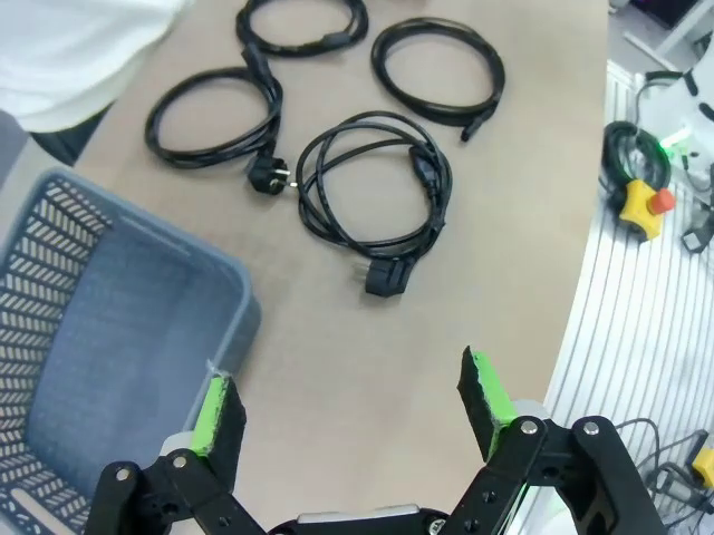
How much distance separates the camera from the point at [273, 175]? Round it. 38 cm
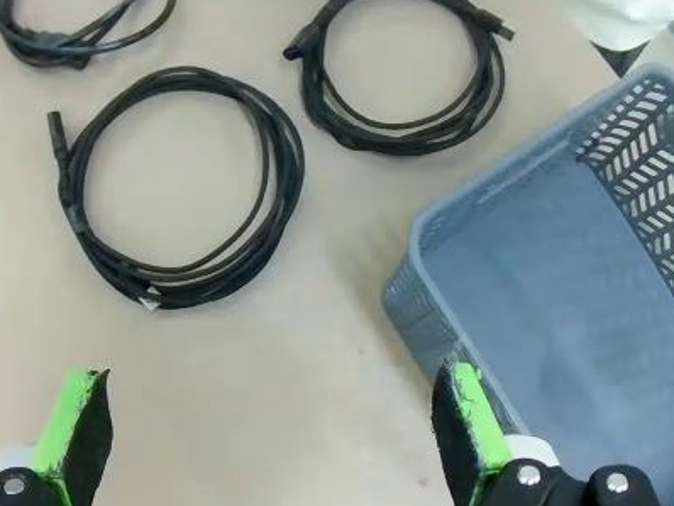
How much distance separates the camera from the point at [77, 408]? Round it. 12 cm
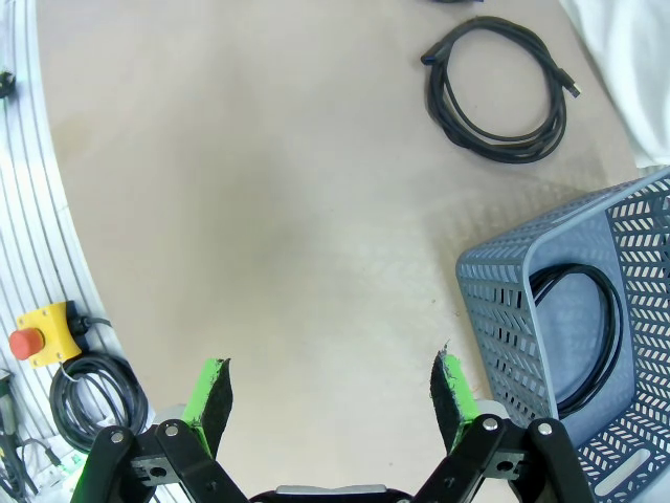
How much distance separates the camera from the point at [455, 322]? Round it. 33 cm
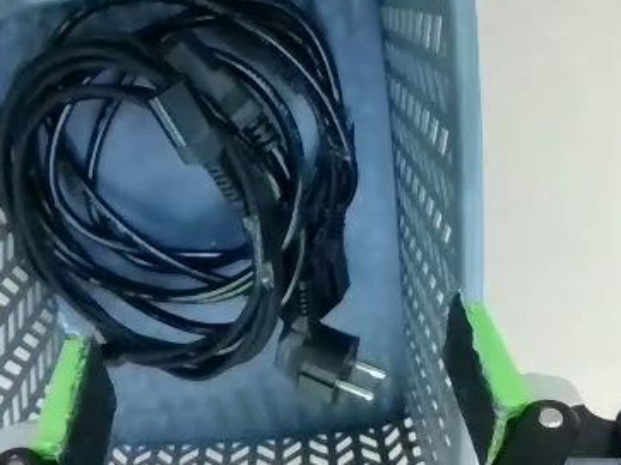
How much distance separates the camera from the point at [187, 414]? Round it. 39 cm
